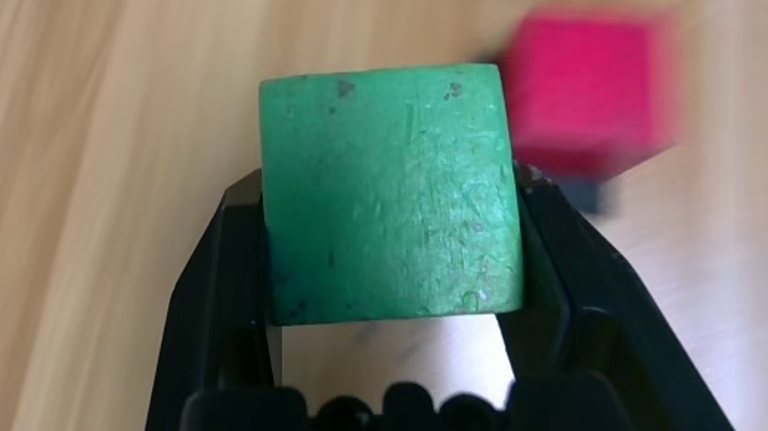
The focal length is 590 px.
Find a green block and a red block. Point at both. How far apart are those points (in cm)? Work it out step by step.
Green block: at (392, 205), depth ≈ 10.0 cm
Red block: at (588, 87), depth ≈ 16.9 cm
Gap in the image plane ≈ 7.4 cm
Depth gap = 16.9 − 10.0 = 6.9 cm
Distance = √(gap in the image plane² + depth gap²) = √(7.4² + 6.9²) = 10.1 cm
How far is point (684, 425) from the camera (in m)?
0.066
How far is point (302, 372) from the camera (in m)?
0.193
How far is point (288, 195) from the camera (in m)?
0.102
